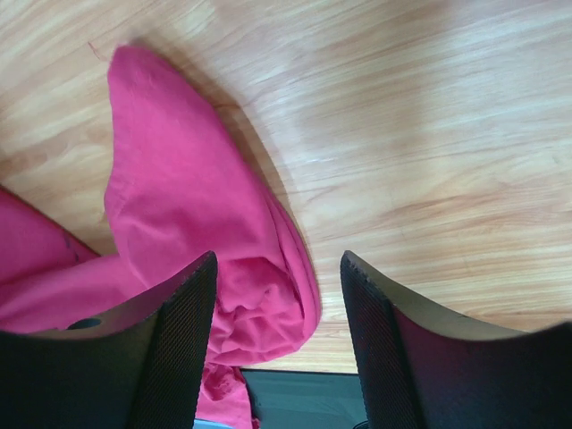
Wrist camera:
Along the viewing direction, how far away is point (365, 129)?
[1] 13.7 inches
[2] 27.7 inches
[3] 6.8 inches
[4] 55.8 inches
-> 3
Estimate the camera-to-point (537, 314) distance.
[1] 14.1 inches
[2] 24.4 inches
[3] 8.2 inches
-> 3
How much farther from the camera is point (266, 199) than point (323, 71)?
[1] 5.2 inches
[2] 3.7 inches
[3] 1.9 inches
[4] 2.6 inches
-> 3
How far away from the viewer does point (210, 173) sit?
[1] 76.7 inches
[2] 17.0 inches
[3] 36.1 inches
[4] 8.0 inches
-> 4
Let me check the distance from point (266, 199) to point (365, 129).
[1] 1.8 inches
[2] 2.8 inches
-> 2
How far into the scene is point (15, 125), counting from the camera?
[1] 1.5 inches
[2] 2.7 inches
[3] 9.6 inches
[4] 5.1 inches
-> 3
